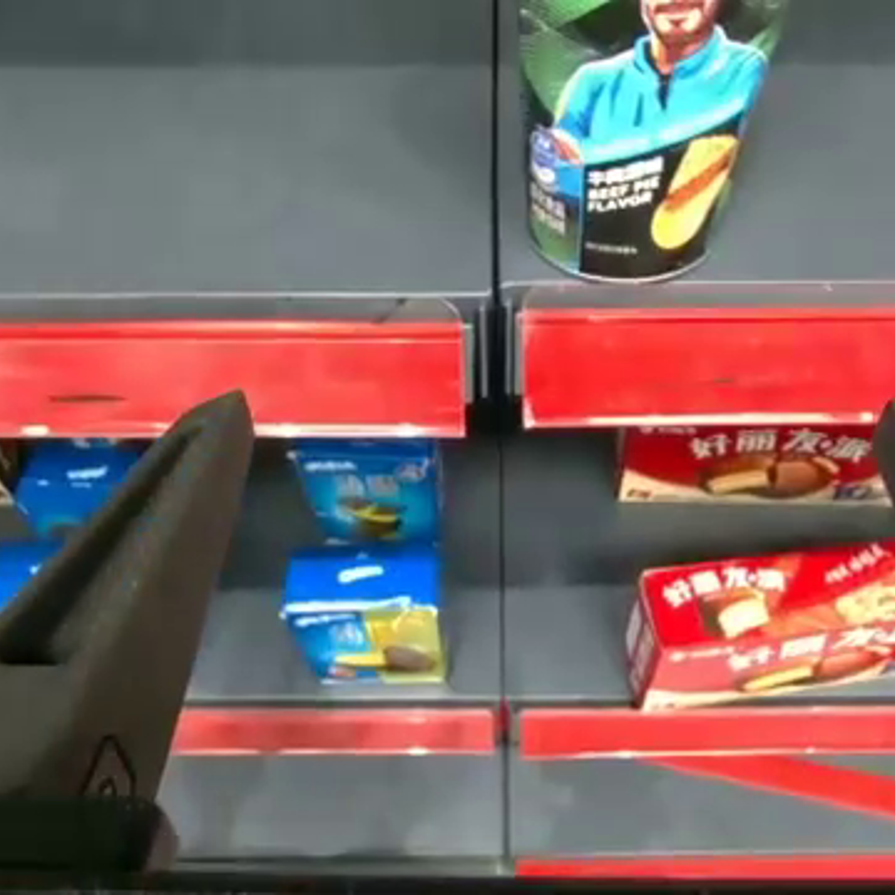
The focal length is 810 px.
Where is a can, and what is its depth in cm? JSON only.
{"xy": [645, 70], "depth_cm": 22.5}
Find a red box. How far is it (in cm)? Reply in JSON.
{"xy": [759, 625], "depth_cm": 54.7}
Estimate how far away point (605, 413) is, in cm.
29.6
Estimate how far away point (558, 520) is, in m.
0.706
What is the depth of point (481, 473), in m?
0.734
